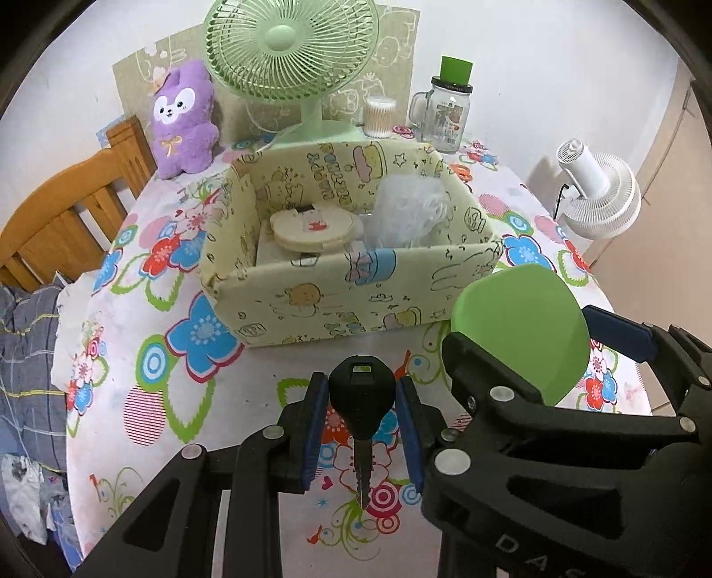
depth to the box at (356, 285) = 157 millimetres
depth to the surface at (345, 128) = 411 millimetres
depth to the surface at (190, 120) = 305 millimetres
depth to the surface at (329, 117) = 454 millimetres
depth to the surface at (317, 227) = 227 millimetres
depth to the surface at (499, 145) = 553 millimetres
